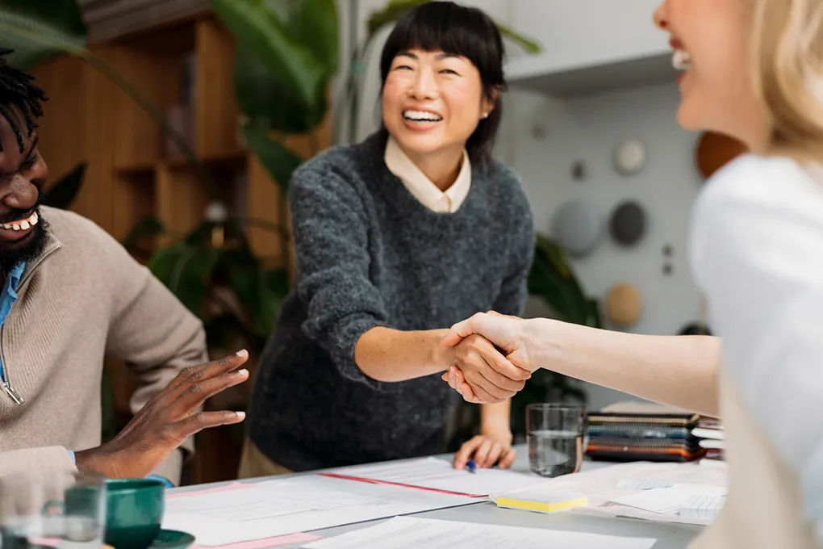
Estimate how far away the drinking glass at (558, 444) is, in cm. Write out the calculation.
Opposite edges: (555, 402), (555, 477)
True span ≈ 12.5 cm
Span in pixels = 477 - 402 = 75 px
Focal length ≈ 890 px
Depth = focal length × true span / span in pixels = 890 × 12.5 / 75 = 148.3 cm
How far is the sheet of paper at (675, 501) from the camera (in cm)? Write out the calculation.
Opposite edges: (617, 498), (721, 506)
True span ≈ 14.4 cm
Span in pixels = √((721 - 617)² + (506 - 498)²) = 104 px
Depth = focal length × true span / span in pixels = 890 × 14.4 / 104 = 123.2 cm
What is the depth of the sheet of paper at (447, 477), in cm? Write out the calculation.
Opposite edges: (322, 473), (546, 479)
True span ≈ 35.9 cm
Span in pixels = √((546 - 322)² + (479 - 473)²) = 224 px
Depth = focal length × true span / span in pixels = 890 × 35.9 / 224 = 142.6 cm
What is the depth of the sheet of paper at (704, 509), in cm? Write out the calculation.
Opposite edges: (680, 508), (720, 509)
True span ≈ 5.1 cm
Span in pixels = √((720 - 680)² + (509 - 508)²) = 40 px
Depth = focal length × true span / span in pixels = 890 × 5.1 / 40 = 113.5 cm
